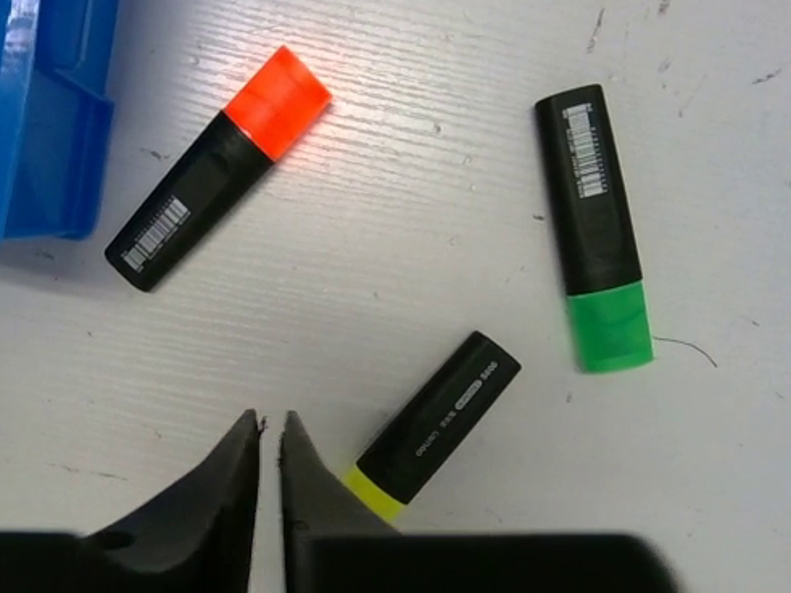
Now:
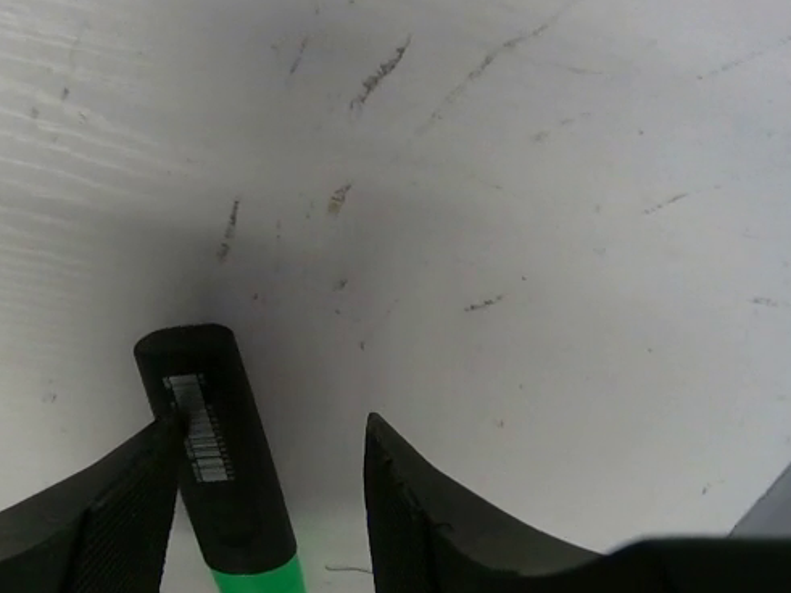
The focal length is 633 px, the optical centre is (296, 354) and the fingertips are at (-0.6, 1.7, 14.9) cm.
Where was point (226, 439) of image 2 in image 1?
[603, 156]
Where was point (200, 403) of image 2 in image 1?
[587, 127]
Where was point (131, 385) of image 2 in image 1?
[523, 146]
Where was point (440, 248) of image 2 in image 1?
[732, 36]
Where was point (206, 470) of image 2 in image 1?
[587, 185]
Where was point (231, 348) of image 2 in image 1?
[603, 96]
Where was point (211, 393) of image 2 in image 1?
[595, 119]
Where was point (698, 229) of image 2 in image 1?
out of view
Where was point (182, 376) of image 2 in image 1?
[576, 106]
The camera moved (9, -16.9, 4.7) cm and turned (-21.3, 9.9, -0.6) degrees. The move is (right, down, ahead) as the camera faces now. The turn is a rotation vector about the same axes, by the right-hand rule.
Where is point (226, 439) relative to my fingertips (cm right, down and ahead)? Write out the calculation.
Match in image 1: (603, 156)
Lens distortion: small
Corrected for the turn = (603, 156) rotated by (21.3, -9.9, 0.6) degrees = (528, -120)
Shift in y = -120 - 439 = -559 px
Pixels from centre = -120 - 354 = -474 px
Depth = (focal length × move down - pixels from centre × move ahead) / shift = (633 × (-16.9) - (-474) × 4.7) / (-559) = (-10697.7 - (-2227.8)) / (-559) = -8469.9 / (-559) = 15.2 cm
Right of the camera = (x - centre x) × depth / focal length = (226 - 296) × 15.2 / 633 = -1.7 cm
Down from the camera = (y - centre y) × depth / focal length = (439 - 354) × 15.2 / 633 = 2.0 cm
From the fingertips = (right, down, depth) - fingertips = (-1.7, 2.0, 15.2) - (-0.6, 1.7, 14.9) = (-1.1, 0.3, 0.3) cm
Between the fingers? yes
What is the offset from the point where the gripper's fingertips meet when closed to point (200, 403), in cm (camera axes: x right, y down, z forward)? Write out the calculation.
Match in image 1: (587, 127)
Lens distortion: small
Corrected for the turn = (587, 127) rotated by (21.3, -9.9, 0.6) degrees = (517, -162)
Shift in y = -162 - 403 = -565 px
Pixels from centre = -162 - 354 = -516 px
Depth = (focal length × move down - pixels from centre × move ahead) / shift = (633 × (-16.9) - (-516) × 4.7) / (-565) = (-10697.7 - (-2425.2)) / (-565) = -8272.5 / (-565) = 14.6 cm
Right of the camera = (x - centre x) × depth / focal length = (200 - 296) × 14.6 / 633 = -2.2 cm
Down from the camera = (y - centre y) × depth / focal length = (403 - 354) × 14.6 / 633 = 1.1 cm
From the fingertips = (right, down, depth) - fingertips = (-2.2, 1.1, 14.6) - (-0.6, 1.7, 14.9) = (-1.6, -0.6, -0.3) cm
Between the fingers? yes
